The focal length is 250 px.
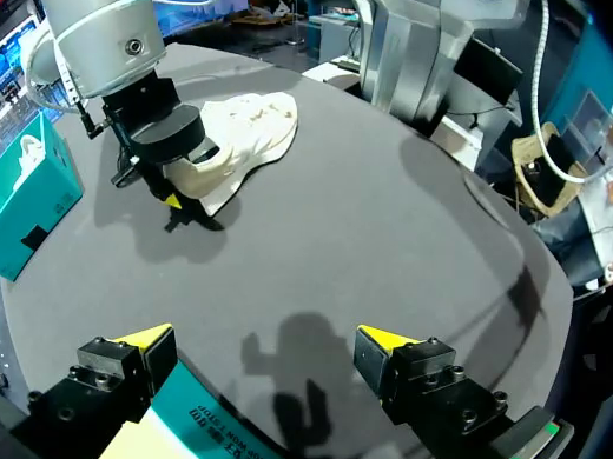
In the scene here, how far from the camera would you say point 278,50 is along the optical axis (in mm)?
2226

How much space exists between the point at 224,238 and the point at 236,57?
64.2cm

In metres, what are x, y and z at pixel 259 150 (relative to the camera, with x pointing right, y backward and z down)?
(-0.071, -0.373, -0.125)

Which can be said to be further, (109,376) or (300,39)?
(300,39)

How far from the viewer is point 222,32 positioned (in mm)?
2577

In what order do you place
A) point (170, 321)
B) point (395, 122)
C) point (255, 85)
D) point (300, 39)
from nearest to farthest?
point (170, 321), point (395, 122), point (255, 85), point (300, 39)

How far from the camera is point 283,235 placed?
0.356 m

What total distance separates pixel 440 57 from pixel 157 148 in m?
0.832

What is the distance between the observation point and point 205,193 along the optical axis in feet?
1.108

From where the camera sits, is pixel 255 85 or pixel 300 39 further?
pixel 300 39

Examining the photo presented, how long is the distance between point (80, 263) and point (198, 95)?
473mm

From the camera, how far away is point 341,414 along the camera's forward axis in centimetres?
24.7

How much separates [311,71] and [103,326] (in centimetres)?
120.0

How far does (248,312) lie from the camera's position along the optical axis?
11.88 inches

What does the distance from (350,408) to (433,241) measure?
27.7 cm

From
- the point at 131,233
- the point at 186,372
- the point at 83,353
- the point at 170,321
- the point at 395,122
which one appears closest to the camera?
the point at 83,353

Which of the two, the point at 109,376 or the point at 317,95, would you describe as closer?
the point at 109,376

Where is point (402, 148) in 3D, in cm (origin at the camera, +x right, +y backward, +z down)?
(19.7, -46.0, -16.2)

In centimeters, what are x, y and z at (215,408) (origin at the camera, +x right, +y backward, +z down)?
(-10.3, -22.7, 21.6)

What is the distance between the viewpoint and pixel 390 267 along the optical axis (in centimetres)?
34.4

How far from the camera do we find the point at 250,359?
274 millimetres

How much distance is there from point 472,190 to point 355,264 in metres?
0.317

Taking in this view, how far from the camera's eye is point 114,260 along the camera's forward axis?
315 mm
